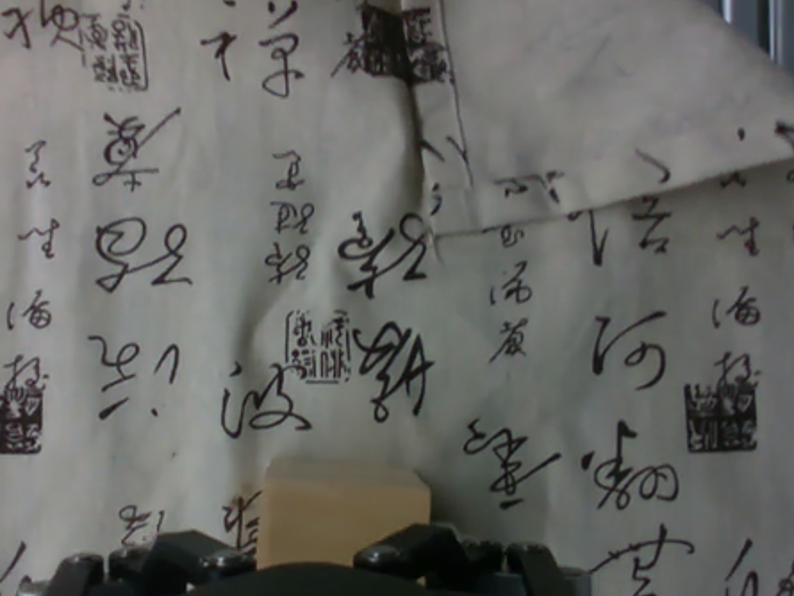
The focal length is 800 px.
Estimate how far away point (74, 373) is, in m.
0.34
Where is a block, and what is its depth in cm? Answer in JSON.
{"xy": [336, 504], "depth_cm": 28.2}
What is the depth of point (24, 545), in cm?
33.6
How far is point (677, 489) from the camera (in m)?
0.34
